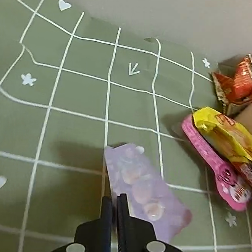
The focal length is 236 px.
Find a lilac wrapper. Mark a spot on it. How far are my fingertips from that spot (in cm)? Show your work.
Where the fingertips would meet: pixel (110, 211), depth ~ 13.1 cm
Lilac wrapper: pixel (140, 188), depth ~ 15.6 cm
Forward = object depth - fingertip depth = 15.6 - 13.1 = 2.5 cm
Right of the fingertips ~ 2.0 cm
Down from the fingertips ~ -0.9 cm
Distance = sqrt(forward**2 + right**2 + down**2) = sqrt(2.5**2 + 2.0**2 + (-0.9)**2) = 3.3 cm
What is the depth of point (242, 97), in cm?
24.0
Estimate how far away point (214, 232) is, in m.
0.165
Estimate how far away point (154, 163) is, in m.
0.179
